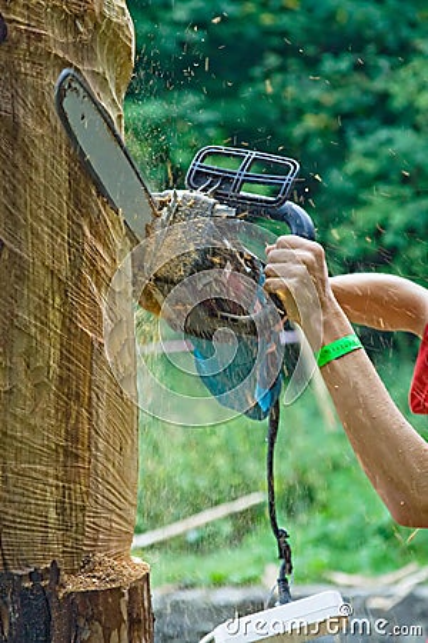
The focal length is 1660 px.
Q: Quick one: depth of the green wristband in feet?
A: Approximately 6.0 ft
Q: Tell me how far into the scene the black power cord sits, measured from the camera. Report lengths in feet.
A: Approximately 6.0 ft
